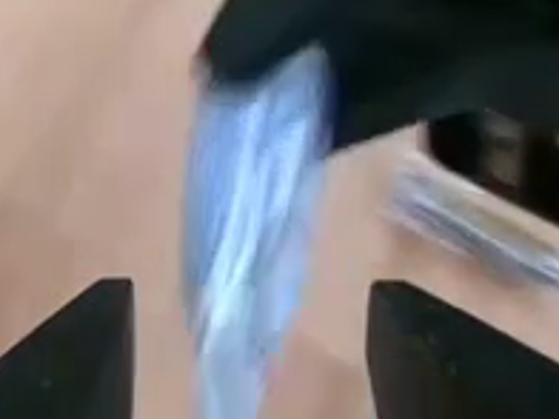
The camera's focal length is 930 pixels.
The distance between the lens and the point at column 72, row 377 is three inches.
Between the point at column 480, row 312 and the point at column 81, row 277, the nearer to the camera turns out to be the point at column 81, row 277.
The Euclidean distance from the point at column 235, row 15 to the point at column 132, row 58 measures seven inches.
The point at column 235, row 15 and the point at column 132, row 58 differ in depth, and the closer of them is the point at column 235, row 15.
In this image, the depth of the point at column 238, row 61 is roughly seven inches.
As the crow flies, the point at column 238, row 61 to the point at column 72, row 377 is four inches.
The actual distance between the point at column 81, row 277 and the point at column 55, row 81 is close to three inches.
